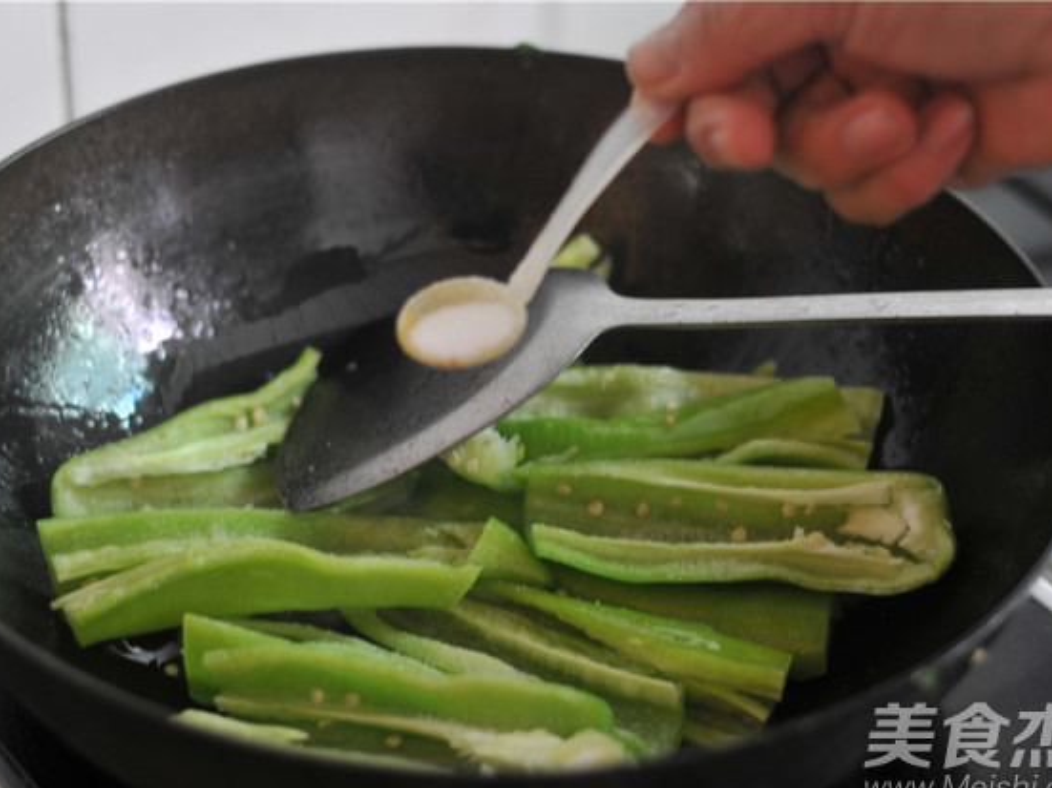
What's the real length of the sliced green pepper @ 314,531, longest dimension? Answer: 0.119 m.
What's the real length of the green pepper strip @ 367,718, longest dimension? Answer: 0.102 m.
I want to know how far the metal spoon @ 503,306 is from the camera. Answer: 0.498 m.
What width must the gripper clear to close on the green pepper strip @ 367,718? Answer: 0.031 m.
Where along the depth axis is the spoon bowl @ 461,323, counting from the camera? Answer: 0.495 m.
